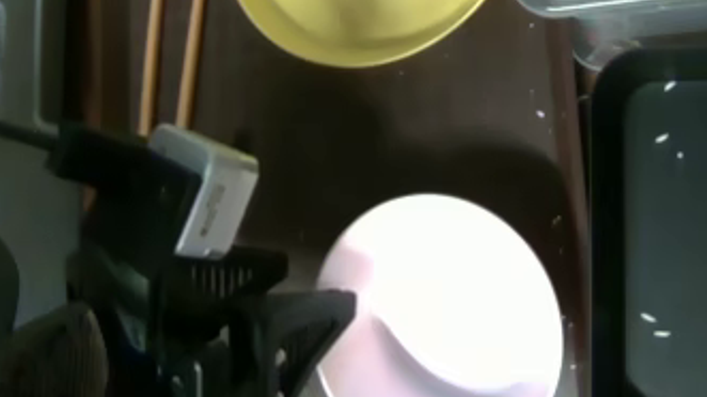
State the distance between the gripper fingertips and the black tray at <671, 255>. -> 24.8 cm
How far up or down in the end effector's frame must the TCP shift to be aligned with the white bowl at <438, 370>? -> 19.0 cm down
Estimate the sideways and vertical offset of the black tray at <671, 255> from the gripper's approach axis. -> 10.6 cm right; 11.9 cm down
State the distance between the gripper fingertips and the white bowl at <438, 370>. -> 27.0 cm
